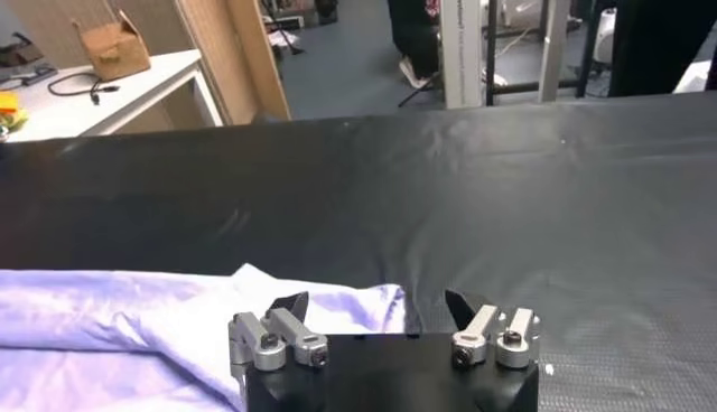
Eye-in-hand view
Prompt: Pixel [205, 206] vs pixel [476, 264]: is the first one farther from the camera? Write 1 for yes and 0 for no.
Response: 1

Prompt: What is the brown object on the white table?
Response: A cardboard box

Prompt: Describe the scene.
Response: A gripper is over a black-covered work surface with a pale lavender cloth lying on the left. Behind it is a room with a grey floor, a white table on the left, and metal frames. Part of a person in dark clothing is also visible in the background.

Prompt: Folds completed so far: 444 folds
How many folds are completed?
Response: 444 folds

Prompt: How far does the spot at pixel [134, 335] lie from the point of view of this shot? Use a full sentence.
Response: The camera depth at the spot at pixel [134, 335] is 11.6 inches.

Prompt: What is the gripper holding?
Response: Nothing, its jaws are open

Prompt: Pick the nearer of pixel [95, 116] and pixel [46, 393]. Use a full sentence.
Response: Looking at pixel [95, 116] and pixel [46, 393], what sits nearer the lens is pixel [46, 393].

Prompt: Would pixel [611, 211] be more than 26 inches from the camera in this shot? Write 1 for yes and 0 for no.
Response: 0

